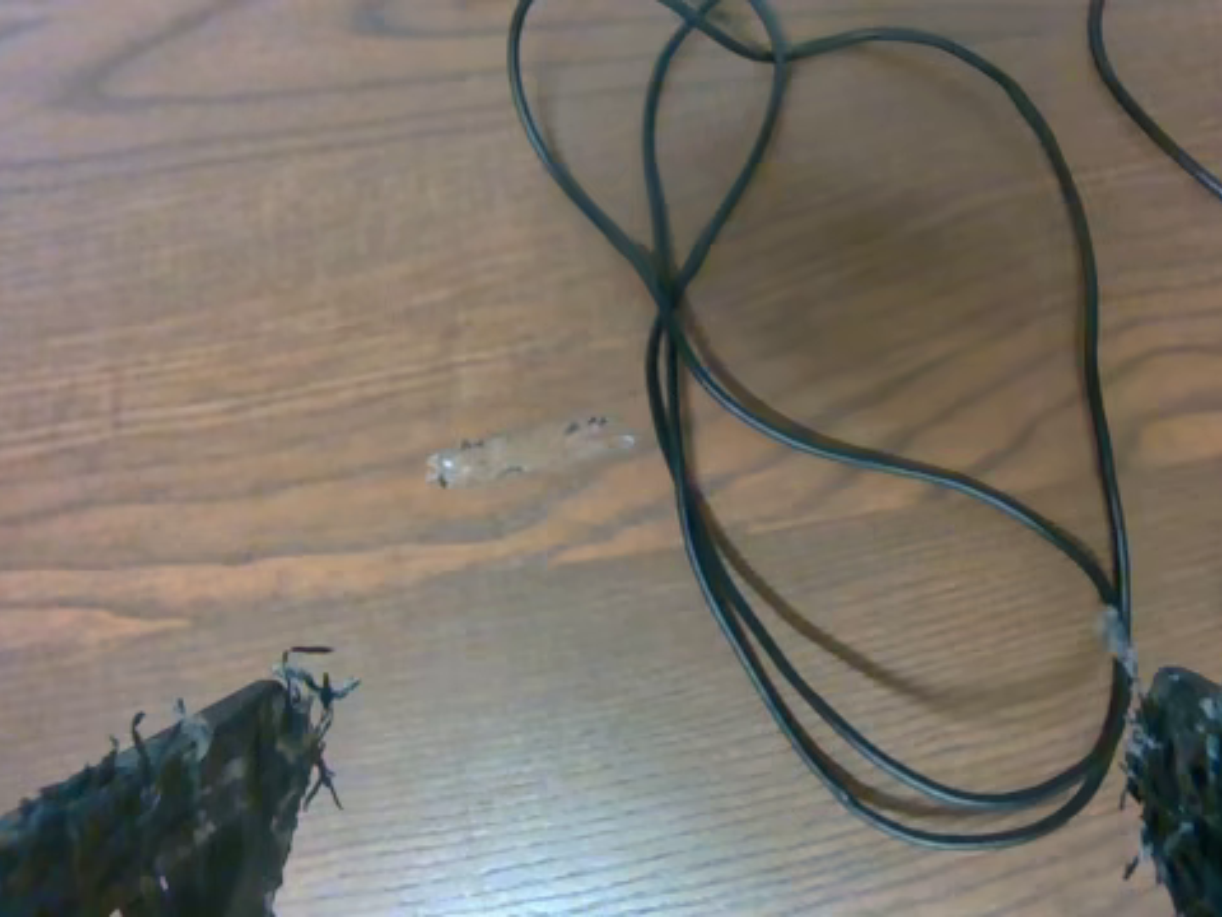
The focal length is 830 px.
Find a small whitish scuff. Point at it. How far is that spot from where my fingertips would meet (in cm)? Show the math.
Where the fingertips would meet: pixel (700, 758), depth ≈ 9.5 cm
Small whitish scuff: pixel (543, 447), depth ≈ 32.3 cm
Ahead = object depth - fingertip depth = 32.3 - 9.5 = 22.8 cm
Right of the fingertips ≈ -6.2 cm
Down from the fingertips ≈ -3.8 cm
Straight-line distance = sqrt(ahead^2 + right^2 + down^2) = sqrt(22.8^2 + (-6.2)^2 + (-3.8)^2) = 23.9 cm
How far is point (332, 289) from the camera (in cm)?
34.2
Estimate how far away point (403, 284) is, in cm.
34.1
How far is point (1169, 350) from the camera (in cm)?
32.0
